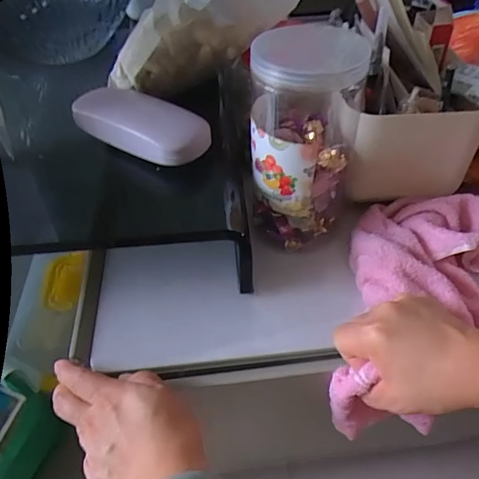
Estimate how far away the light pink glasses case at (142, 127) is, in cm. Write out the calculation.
Opposite edges: (74, 100), (206, 151)
Physical span ≈ 13.9 cm
Span in pixels = √((206 - 74)² + (151 - 100)²) = 142 px
Focal length ≈ 450 px
Distance from the camera = focal length × physical span / span in pixels = 450 × 13.9 / 142 = 44.0 cm
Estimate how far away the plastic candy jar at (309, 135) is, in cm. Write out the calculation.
Opposite edges: (301, 24), (301, 247)
Physical span ≈ 21.3 cm
Span in pixels = 247 - 24 = 223 px
Distance from the camera = focal length × physical span / span in pixels = 450 × 21.3 / 223 = 43.0 cm
